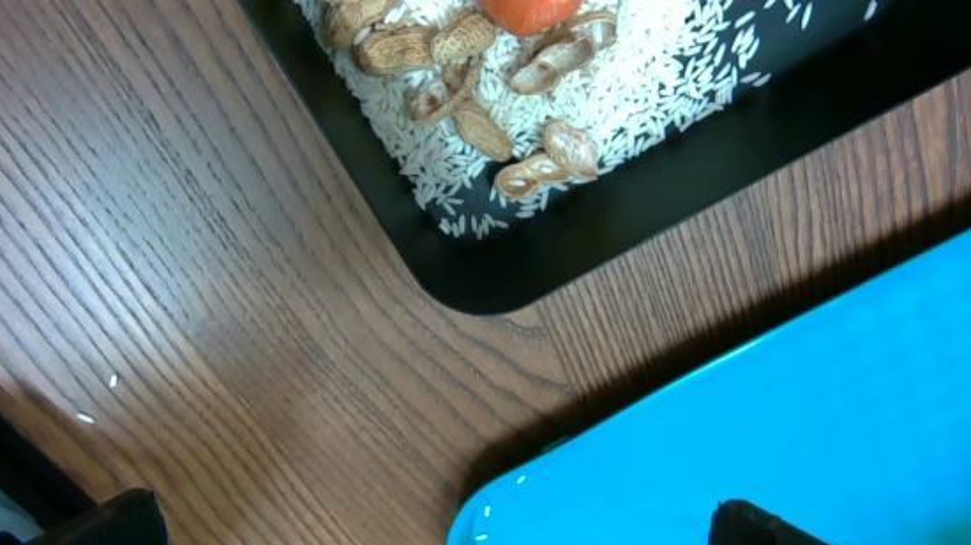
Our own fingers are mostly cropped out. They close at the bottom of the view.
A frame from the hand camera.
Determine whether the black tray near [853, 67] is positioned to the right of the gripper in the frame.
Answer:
Yes
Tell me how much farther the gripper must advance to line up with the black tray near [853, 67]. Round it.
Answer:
Roughly 5 in.
